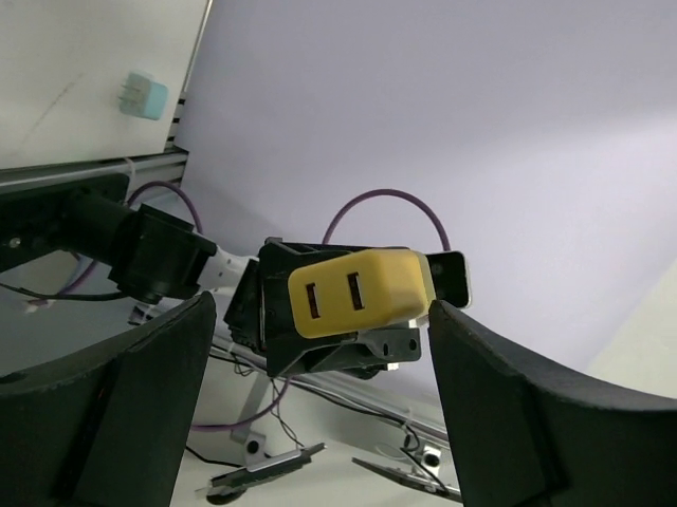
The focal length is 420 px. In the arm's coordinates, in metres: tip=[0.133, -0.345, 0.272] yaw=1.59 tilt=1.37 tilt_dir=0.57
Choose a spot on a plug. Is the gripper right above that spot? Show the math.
Plug: at (360, 293)
Going straight down, the gripper lands at: (311, 301)
Gap right in the image ≈ 0.014 m
Gap up in the image ≈ 0.011 m
Image right, in the arm's axes = (cos(yaw), sin(yaw)) = (cos(1.59), sin(1.59)) = (-0.019, 1.000)
Image up, in the arm's axes = (-sin(yaw), cos(yaw)) = (-1.000, -0.019)
Move = gap right × image right + gap up × image up = 0.014 × (-0.019, 1.000) + 0.011 × (-1.000, -0.019) = (-0.011, 0.014) m
Goal = tip + move = (0.133, -0.345) + (-0.011, 0.014) = (0.122, -0.331) m
Length of the move = √((-0.011)² + 0.014²) = 0.018 m
Lined up (within 0.02 m)? 0.018 < 0.02, so yes
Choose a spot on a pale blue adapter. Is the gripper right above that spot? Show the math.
Pale blue adapter: at (140, 95)
Going straight down, the gripper lands at: (311, 301)
Gap right in the image ≈ 0.013 m, ignoring height (the point only appears left of the landing spot because of the viewpoint)
Gap up in the image ≈ -0.335 m, ignoring height (the point only appears above the landing spot because of the viewpoint)
Image right, in the arm's axes = (cos(yaw), sin(yaw)) = (cos(1.59), sin(1.59)) = (-0.019, 1.000)
Image up, in the arm's axes = (-sin(yaw), cos(yaw)) = (-1.000, -0.019)
Move = gap right × image right + gap up × image up = 0.013 × (-0.019, 1.000) + (-0.335) × (-1.000, -0.019) = (0.335, 0.019) m
Goal = tip + move = (0.133, -0.345) + (0.335, 0.019) = (0.468, -0.326) m
Length of the move = √(0.335² + 0.019²) = 0.336 m
Lined up (within 0.02 m)? 0.336 ≥ 0.02, so no
